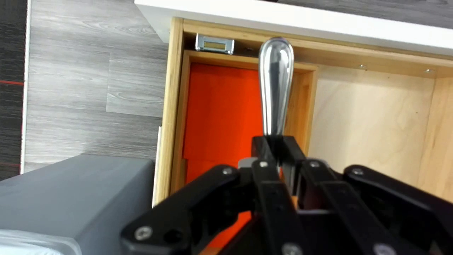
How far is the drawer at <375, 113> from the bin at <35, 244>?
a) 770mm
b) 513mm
b)
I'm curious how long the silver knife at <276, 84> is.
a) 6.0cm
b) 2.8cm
a)
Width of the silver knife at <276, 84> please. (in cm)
1.9cm
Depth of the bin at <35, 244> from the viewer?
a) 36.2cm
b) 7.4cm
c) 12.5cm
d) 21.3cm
a)
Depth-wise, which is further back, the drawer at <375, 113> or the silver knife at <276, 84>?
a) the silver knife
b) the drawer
b)
